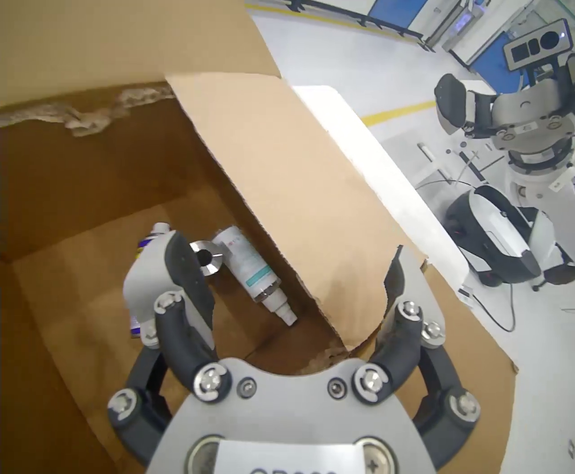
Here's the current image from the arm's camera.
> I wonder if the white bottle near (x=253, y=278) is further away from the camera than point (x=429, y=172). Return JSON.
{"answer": false}
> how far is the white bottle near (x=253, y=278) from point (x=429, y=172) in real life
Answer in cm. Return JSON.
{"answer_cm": 160.4}
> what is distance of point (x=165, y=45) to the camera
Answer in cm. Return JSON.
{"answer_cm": 15.6}
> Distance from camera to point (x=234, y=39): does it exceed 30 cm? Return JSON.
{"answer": false}
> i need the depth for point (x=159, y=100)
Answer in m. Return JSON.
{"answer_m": 0.161}
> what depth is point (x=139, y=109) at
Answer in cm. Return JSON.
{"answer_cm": 15.6}
